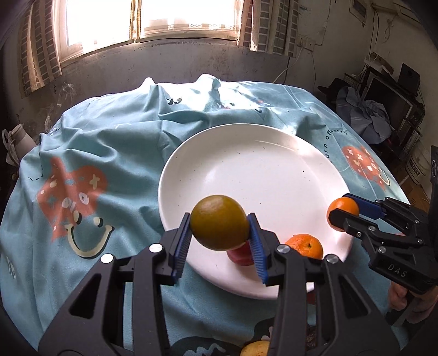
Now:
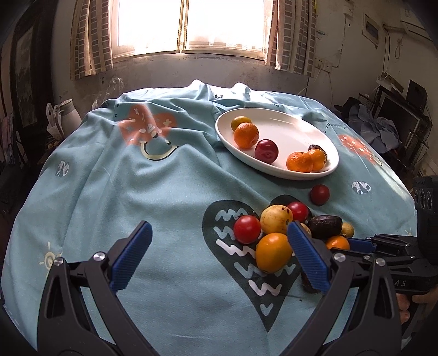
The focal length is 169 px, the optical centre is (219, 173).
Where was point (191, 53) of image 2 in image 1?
[147, 41]
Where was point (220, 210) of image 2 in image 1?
[187, 351]
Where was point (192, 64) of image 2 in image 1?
[150, 54]
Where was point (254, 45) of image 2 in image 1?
[224, 23]
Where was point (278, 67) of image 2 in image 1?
[254, 48]
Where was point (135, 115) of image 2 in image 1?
[57, 172]
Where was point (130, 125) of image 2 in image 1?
[52, 195]
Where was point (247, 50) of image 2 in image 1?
[215, 30]
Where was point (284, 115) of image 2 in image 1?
[271, 132]
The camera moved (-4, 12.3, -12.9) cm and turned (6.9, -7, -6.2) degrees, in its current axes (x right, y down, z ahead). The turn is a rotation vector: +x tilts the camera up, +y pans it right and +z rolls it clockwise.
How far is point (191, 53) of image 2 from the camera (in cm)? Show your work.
In image 1: (147, 41)
Lens distortion: too large to triangulate
Estimated depth ≈ 83.4 cm
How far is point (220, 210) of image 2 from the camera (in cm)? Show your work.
In image 1: (187, 351)
Lens distortion: too large to triangulate
Estimated depth ≈ 20.0 cm
